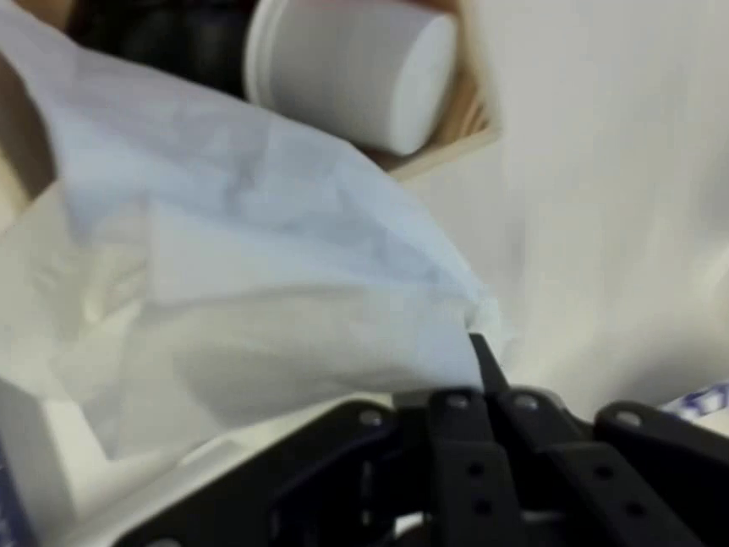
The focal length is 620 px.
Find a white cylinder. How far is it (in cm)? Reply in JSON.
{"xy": [336, 73], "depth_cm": 16.1}
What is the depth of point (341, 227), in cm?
13.5
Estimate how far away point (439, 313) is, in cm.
13.8
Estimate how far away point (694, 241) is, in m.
0.297
